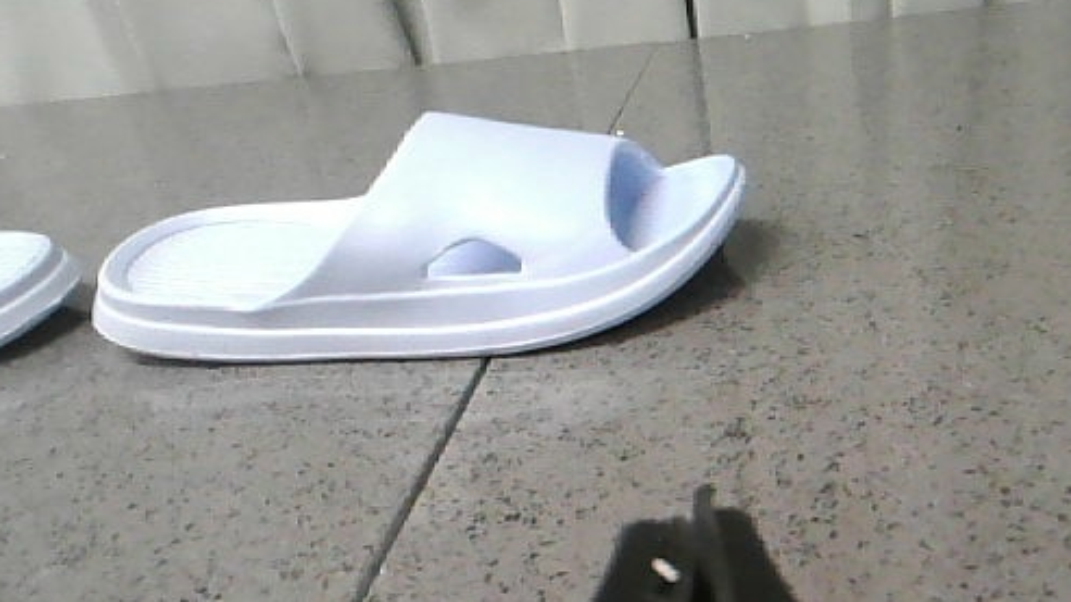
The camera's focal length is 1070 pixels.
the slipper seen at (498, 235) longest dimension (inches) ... 9.0
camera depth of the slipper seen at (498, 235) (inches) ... 13.7
